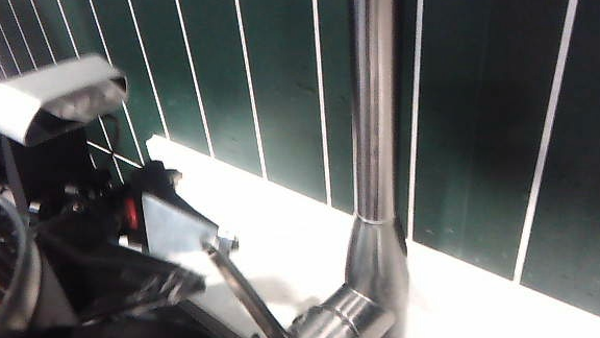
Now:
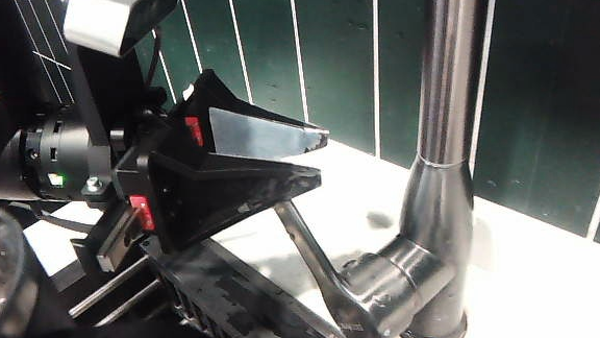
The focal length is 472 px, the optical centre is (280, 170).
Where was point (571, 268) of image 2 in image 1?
[503, 310]
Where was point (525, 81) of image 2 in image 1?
[450, 143]
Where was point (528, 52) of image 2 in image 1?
[451, 118]
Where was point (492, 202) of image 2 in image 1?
[432, 249]
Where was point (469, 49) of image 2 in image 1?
[391, 123]
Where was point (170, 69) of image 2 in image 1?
[135, 121]
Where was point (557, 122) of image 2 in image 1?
[480, 178]
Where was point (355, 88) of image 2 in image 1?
[306, 143]
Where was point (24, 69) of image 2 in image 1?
moved
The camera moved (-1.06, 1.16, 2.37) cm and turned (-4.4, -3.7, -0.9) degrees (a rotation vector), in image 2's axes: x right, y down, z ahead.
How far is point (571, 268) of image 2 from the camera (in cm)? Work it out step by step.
Match in image 1: (503, 310)
Lens distortion: small
With the camera's turn undone = (503, 310) rotated by (4.4, 3.7, 0.9) degrees = (535, 279)
Parallax in x = 535 − 571 = -36 px
Pixels from centre = 535 − 280 = 255 px
Depth = (focal length × move right − pixels from centre × move ahead) / parallax = (472 × (-1.06) − 255 × 2.37) / (-36) = (-500.32 − 604.35) / (-36) = -1104.67 / (-36) = 30.7 cm
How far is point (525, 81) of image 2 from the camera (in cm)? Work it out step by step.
Match in image 1: (450, 143)
Lens distortion: small
With the camera's turn undone = (450, 143) rotated by (4.4, 3.7, 0.9) degrees = (487, 108)
Parallax in x = 487 − 525 = -38 px
Pixels from centre = 487 − 280 = 207 px
Depth = (focal length × move right − pixels from centre × move ahead) / parallax = (472 × (-1.06) − 207 × 2.37) / (-38) = (-500.32 − 490.59) / (-38) = -990.91 / (-38) = 26.1 cm
